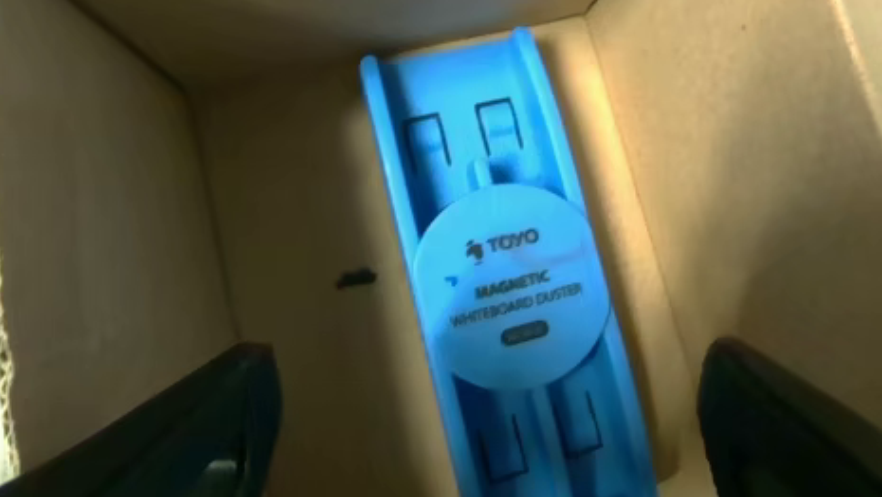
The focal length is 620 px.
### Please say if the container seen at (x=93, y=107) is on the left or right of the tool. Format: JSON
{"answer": "left"}

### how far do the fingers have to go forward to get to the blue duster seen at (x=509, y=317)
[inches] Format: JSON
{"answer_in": 2.2}

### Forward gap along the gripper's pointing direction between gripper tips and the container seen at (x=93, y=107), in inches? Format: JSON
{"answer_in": 1.5}

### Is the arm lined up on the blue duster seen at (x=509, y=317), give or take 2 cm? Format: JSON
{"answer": false}

